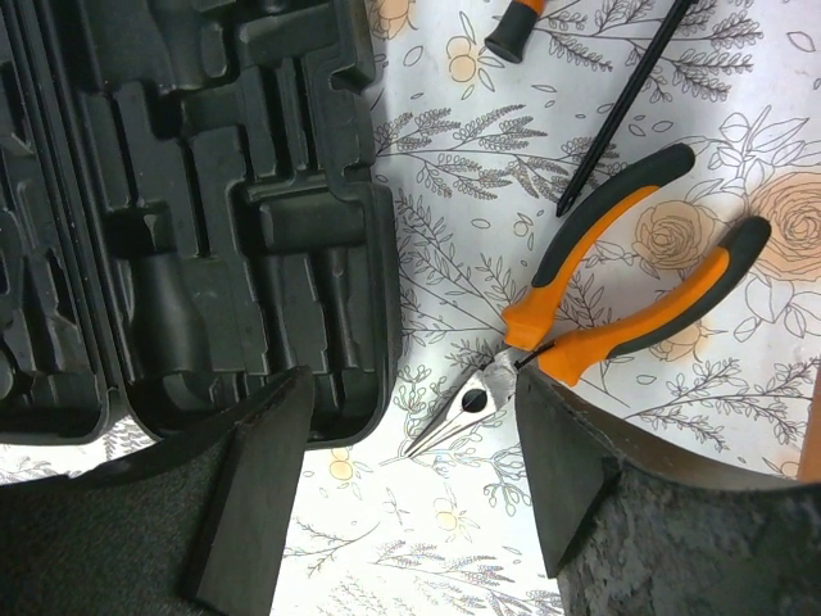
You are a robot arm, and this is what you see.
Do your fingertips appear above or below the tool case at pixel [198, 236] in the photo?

Below.

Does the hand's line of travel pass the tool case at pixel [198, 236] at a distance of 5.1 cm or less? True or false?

False.

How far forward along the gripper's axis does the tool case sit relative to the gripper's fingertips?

~8.5 cm.

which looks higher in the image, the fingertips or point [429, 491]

The fingertips.

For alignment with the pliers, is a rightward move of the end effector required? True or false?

True.

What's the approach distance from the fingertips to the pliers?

~2.9 cm.

